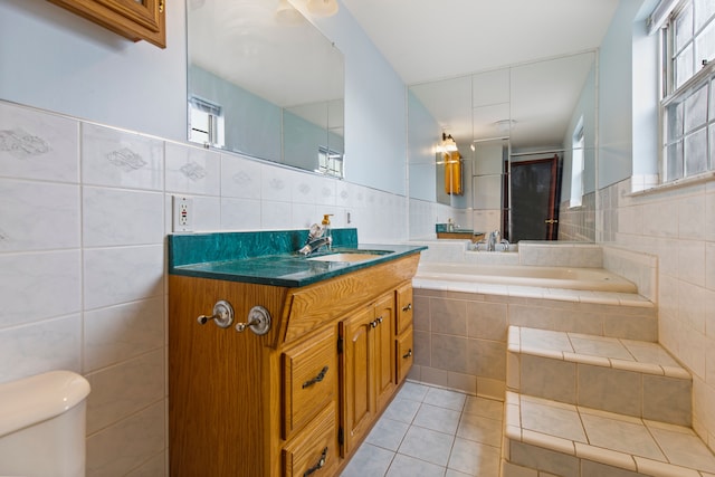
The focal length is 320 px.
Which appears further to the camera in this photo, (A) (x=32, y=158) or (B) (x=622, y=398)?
(B) (x=622, y=398)

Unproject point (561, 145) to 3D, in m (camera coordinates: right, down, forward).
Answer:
(2.07, -0.94, 3.22)

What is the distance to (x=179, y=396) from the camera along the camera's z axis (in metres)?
1.02

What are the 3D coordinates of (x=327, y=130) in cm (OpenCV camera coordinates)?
(-18, -66, 193)

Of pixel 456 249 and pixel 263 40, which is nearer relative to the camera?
pixel 263 40

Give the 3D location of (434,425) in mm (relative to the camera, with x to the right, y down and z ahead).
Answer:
(397, 968, 1646)

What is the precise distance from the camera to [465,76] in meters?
3.17

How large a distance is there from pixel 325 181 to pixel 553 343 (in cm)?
149

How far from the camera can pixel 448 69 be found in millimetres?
3082

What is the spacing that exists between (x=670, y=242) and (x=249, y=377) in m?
1.81

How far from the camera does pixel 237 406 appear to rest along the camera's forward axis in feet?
2.95

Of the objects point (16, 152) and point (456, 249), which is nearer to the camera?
point (16, 152)

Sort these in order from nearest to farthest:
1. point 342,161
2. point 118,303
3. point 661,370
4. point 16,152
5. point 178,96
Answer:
point 16,152
point 118,303
point 178,96
point 661,370
point 342,161

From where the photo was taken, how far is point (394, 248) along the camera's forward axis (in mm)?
1855

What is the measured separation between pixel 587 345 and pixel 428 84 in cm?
279

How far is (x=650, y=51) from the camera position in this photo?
181cm

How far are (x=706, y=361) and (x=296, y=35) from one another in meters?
2.27

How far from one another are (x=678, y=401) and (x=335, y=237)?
1.71 metres

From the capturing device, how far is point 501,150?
3242 millimetres

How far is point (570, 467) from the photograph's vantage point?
1117mm

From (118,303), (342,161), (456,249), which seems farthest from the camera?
(456,249)

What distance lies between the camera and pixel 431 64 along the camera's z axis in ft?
9.72

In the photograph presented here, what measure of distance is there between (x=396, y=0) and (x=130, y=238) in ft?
7.09
